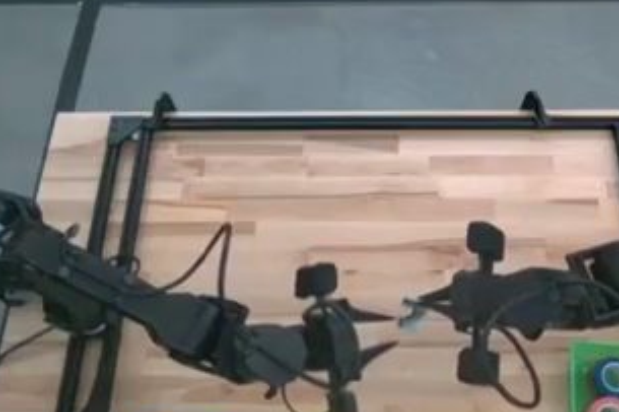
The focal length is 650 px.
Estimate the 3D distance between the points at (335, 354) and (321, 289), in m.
0.094
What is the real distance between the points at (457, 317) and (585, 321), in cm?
14.2
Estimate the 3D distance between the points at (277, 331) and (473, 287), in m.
0.213
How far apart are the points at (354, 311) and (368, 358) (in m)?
0.059
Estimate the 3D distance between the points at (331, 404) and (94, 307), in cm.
39.6
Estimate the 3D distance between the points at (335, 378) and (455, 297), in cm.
18.0
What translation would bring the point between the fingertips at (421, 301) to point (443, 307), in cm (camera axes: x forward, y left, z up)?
-3.4, -2.4, -0.3
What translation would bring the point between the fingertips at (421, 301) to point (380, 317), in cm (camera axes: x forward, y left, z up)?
-2.1, 5.2, -1.7
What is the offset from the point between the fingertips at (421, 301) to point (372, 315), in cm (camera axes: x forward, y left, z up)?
-2.6, 6.2, -1.4
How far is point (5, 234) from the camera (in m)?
0.692
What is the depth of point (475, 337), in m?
0.747
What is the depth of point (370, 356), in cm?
77.9
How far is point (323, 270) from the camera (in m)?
0.759
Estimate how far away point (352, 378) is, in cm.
75.8
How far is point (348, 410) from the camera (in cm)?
74.0
